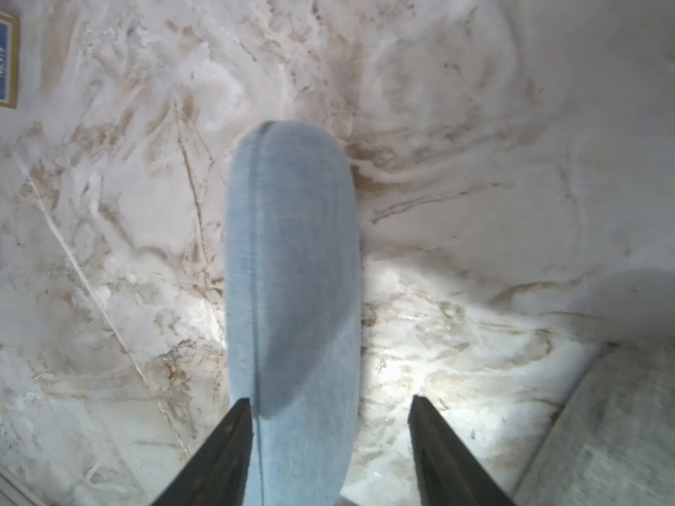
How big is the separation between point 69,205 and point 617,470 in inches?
12.83

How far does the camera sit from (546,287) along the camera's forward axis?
0.115 meters

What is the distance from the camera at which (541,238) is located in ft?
0.371

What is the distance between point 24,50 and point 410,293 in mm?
306

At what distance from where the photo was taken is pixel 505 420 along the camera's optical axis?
130 mm

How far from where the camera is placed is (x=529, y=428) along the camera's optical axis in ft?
0.415

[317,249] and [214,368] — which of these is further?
[214,368]

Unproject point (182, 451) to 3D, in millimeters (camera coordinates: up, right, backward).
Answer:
(-141, -118, -214)

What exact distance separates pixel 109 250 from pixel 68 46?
12.7cm

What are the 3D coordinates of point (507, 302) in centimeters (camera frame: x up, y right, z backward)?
(-1.9, 7.1, -12.1)

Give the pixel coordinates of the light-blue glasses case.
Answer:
(292, 244)

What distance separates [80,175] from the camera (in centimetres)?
20.1

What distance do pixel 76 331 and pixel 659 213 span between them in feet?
1.205

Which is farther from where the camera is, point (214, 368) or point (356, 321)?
point (214, 368)

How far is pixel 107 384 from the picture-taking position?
23.4 cm

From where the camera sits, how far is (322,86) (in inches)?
5.19

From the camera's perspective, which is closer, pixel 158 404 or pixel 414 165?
pixel 414 165

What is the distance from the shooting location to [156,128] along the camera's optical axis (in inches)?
6.67
